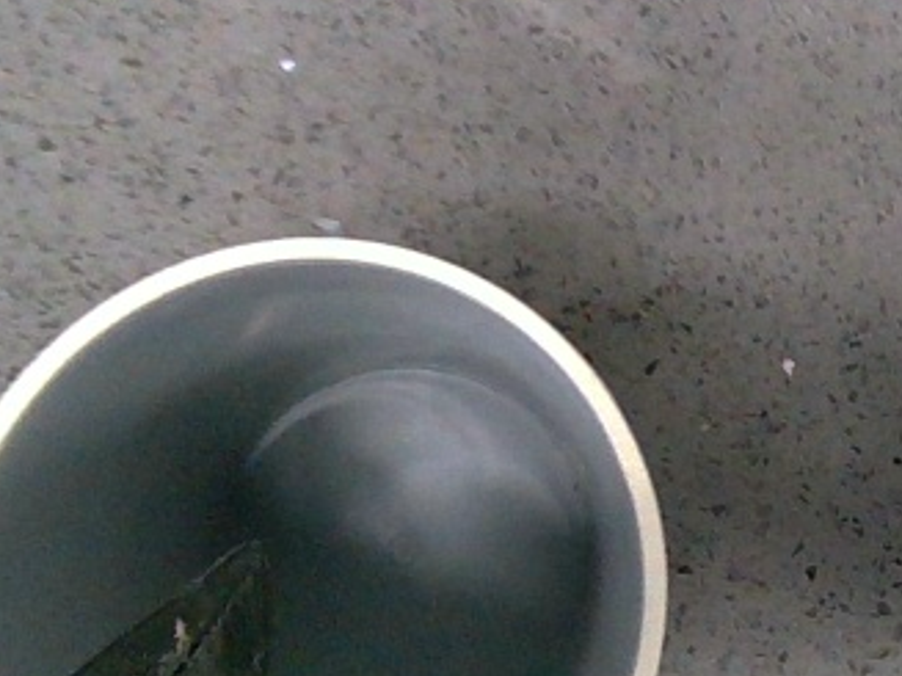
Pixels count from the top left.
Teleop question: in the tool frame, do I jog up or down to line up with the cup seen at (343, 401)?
To aim directly at the cup seen at (343, 401), the end effector must shift, in its own frame, down.
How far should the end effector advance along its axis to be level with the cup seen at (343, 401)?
Only counting the approach direction, the cup seen at (343, 401) is forward of the fingertip plane by 10.5 cm.
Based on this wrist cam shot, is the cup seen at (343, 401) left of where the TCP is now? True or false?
true
